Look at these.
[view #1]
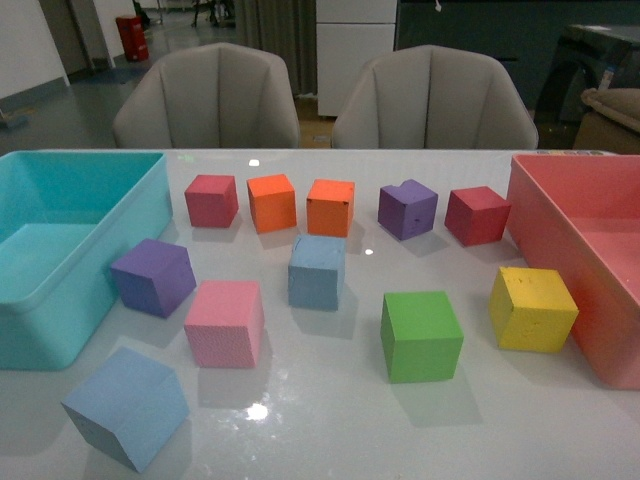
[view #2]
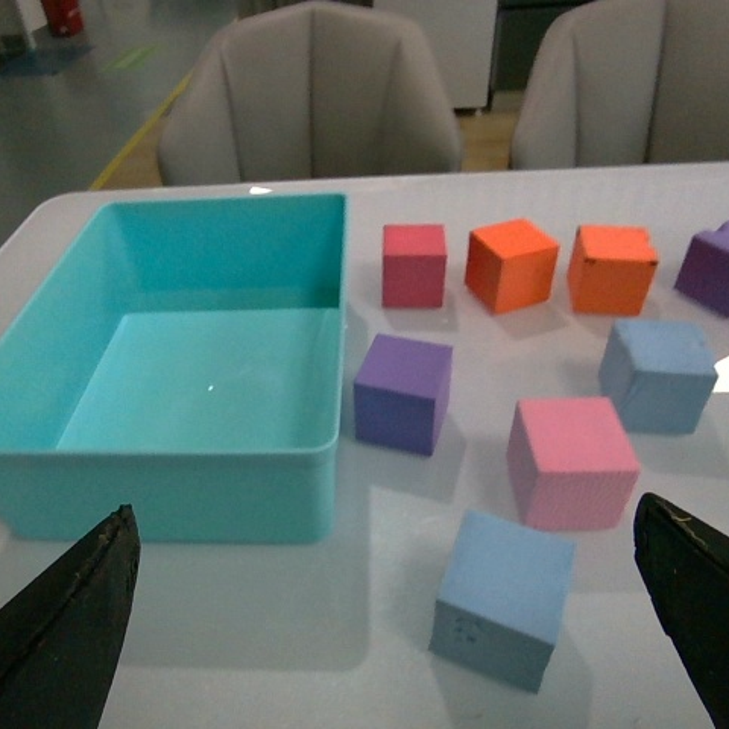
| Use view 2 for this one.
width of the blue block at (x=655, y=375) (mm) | 83 |
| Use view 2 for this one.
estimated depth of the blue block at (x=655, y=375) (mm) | 409 |
